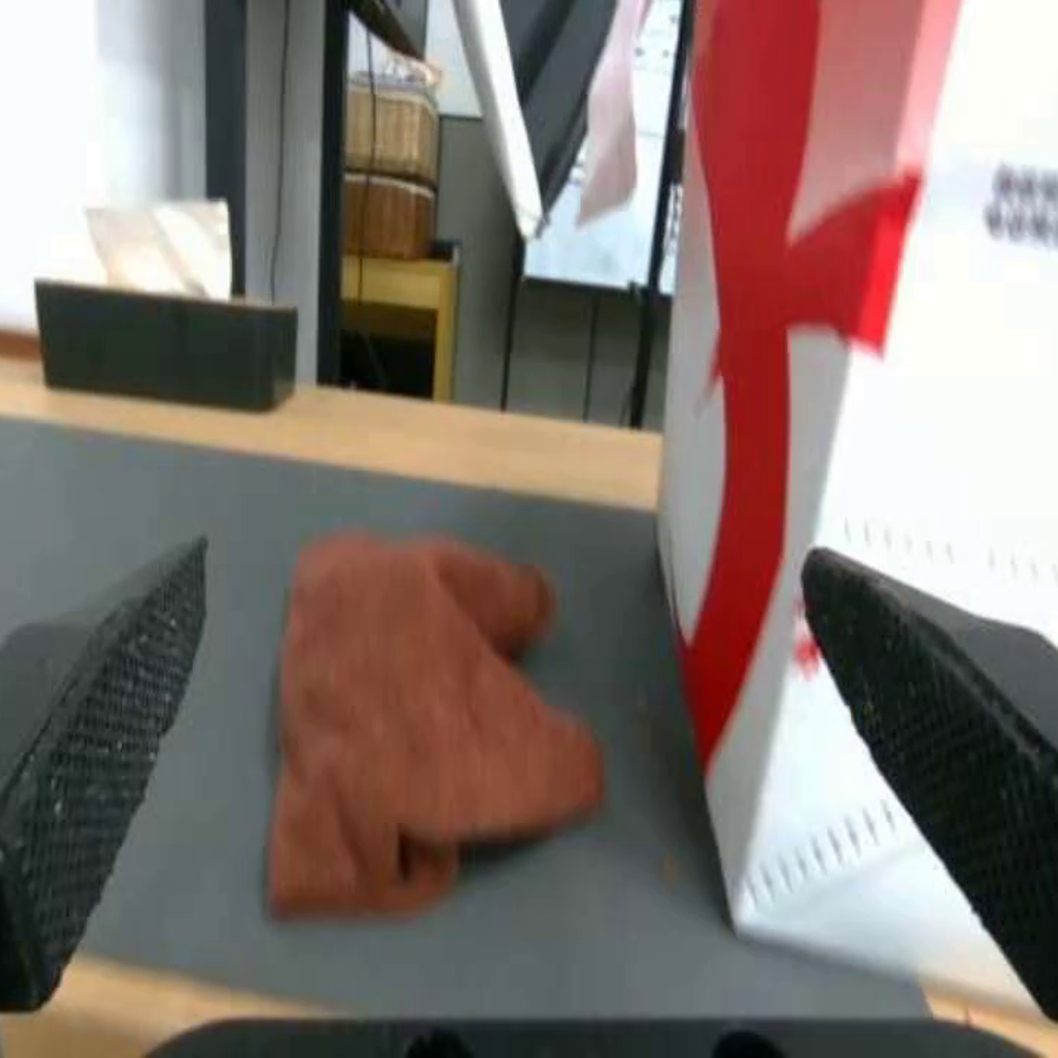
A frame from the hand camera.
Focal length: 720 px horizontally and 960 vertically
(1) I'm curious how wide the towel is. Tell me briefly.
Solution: It's about 110 mm across.
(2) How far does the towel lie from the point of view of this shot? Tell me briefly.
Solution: The towel sits about 217 mm away.
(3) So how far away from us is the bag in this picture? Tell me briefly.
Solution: Approximately 175 mm.
